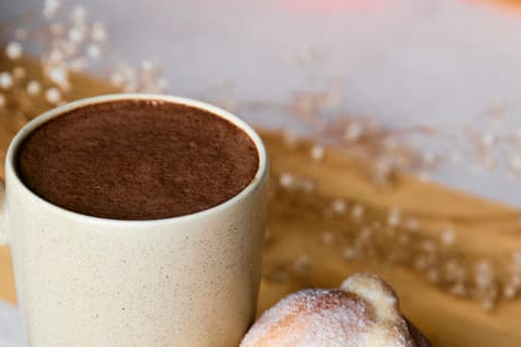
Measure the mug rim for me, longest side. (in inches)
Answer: 3.4 inches.
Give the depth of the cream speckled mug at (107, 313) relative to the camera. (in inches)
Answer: 21.5 inches.
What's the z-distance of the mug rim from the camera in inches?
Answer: 23.3 inches.
